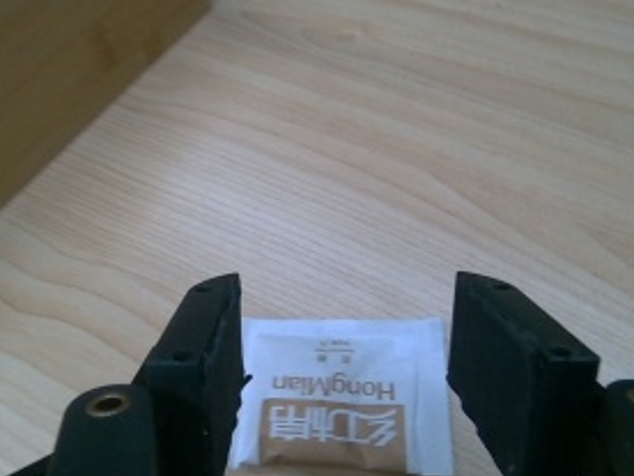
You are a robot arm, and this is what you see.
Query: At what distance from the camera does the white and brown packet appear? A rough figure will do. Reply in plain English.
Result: About 16 cm.
